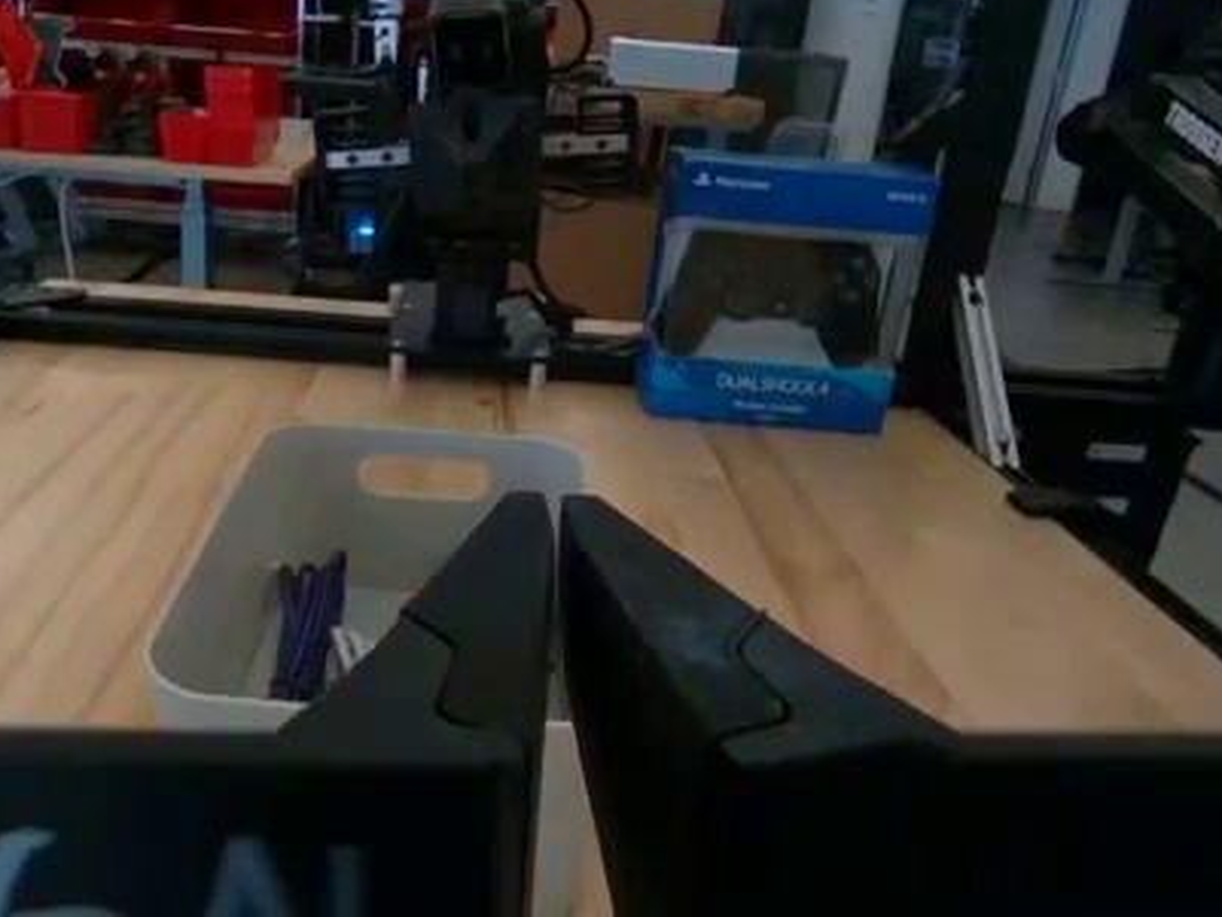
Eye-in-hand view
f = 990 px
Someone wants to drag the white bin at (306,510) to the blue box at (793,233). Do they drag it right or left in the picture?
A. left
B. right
B
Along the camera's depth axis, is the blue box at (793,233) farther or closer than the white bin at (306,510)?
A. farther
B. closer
A
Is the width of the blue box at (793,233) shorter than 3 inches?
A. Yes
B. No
B
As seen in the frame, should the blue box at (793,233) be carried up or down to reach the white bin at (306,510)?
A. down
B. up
A
